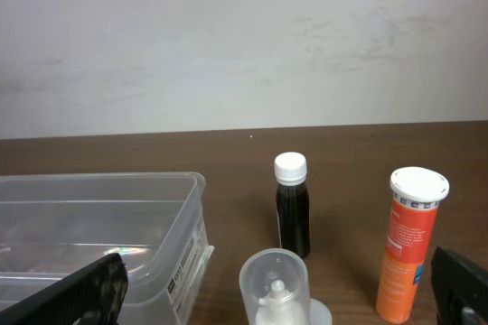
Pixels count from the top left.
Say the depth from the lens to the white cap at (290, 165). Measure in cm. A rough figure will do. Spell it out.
Twenty-seven centimetres.
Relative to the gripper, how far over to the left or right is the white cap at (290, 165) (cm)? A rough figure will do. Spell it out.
Right: two centimetres.
